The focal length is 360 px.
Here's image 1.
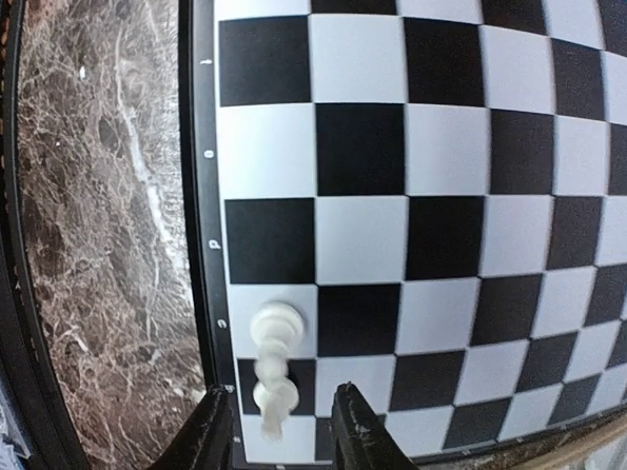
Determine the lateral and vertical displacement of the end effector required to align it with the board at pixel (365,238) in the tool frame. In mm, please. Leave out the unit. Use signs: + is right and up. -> [28, 28]
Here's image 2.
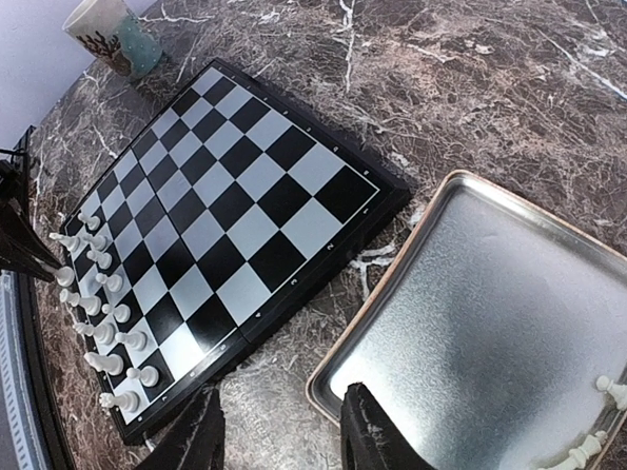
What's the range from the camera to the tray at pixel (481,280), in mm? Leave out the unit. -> 187
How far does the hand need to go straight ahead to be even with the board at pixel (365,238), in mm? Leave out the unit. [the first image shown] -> 45
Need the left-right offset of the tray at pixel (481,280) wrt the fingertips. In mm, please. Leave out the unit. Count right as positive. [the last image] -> 116
